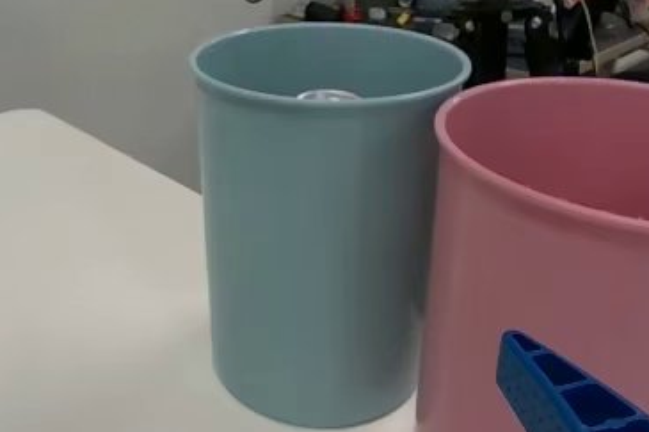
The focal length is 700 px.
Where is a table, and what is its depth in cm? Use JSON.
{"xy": [43, 335], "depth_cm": 53.0}
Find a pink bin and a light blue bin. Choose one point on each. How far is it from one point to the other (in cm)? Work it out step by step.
Pink bin: pixel (569, 315), depth ≈ 25.6 cm
Light blue bin: pixel (322, 239), depth ≈ 37.7 cm
Offset in the image plane ≈ 7.8 cm
Depth offset = 37.7 − 25.6 = 12.1 cm
Total distance = √(offset in the image plane² + depth offset²) = √(7.8² + 12.1²) = 14.4 cm
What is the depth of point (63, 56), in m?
1.585
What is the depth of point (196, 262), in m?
0.618
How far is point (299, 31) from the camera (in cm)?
48.4
